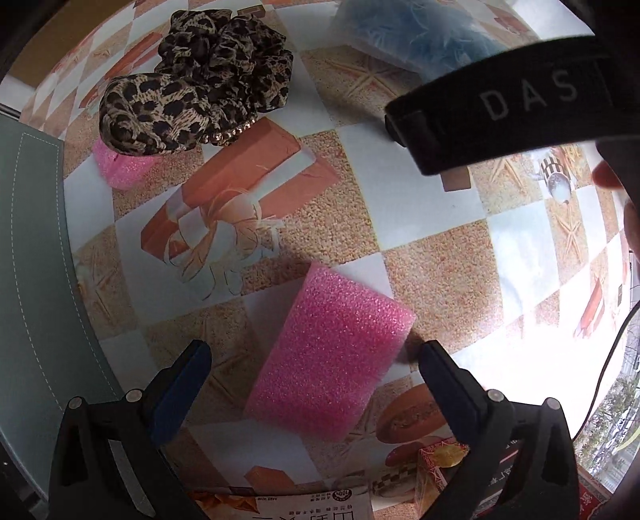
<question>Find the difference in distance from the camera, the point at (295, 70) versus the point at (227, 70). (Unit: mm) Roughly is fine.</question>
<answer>That's about 31 millimetres.</answer>
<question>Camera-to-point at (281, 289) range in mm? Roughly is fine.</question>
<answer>Depth: 106 millimetres.</answer>
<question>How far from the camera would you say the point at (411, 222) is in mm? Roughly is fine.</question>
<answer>105 millimetres, roughly.</answer>
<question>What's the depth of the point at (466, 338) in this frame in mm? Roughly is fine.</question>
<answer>That's 108 millimetres.</answer>
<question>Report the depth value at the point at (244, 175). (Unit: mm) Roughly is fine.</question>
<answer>Close to 103 millimetres.</answer>
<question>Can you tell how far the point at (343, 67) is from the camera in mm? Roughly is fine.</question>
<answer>Close to 100 millimetres.</answer>
